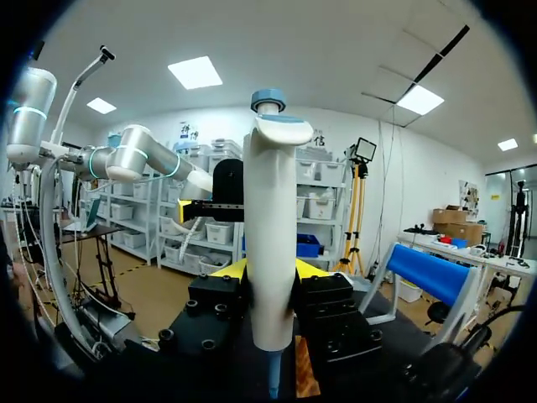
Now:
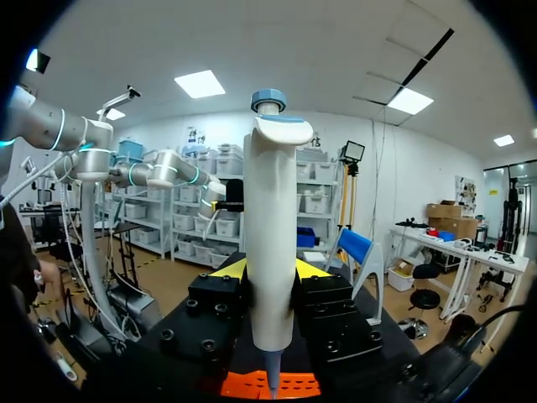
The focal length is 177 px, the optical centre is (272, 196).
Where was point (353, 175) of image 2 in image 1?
[362, 177]
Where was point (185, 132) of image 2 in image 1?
[178, 127]
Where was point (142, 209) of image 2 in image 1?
[128, 210]
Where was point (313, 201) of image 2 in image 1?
[318, 206]
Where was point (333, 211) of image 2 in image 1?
[339, 217]
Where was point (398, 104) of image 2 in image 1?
[408, 103]
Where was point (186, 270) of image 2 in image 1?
[174, 279]
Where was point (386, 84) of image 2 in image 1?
[397, 80]
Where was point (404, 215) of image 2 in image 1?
[411, 221]
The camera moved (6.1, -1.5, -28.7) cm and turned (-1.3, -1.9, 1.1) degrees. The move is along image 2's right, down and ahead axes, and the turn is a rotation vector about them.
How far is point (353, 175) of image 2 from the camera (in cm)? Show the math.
Same point in image 1: (362, 177)
Lens distortion: too large to triangulate
Estimated depth: about 218.5 cm
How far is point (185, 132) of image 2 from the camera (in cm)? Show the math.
Same point in image 1: (178, 127)
Lens distortion: too large to triangulate
Estimated depth: about 294.6 cm
